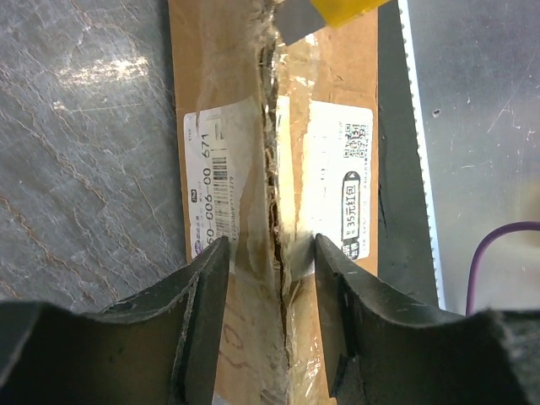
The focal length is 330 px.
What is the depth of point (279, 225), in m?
0.126
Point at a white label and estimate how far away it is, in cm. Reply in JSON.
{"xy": [336, 194], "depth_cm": 14.8}
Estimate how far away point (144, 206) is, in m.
0.180
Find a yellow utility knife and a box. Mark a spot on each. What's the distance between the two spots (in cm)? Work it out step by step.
Yellow utility knife: at (299, 17), depth ~ 11.5 cm
Box: at (265, 107), depth ~ 12.0 cm
Offset in the image plane ~ 3.3 cm
Depth offset = 12.0 - 11.5 = 0.5 cm
Distance = sqrt(offset in the image plane**2 + depth offset**2) = sqrt(3.3**2 + 0.5**2) = 3.3 cm
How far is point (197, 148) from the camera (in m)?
0.152
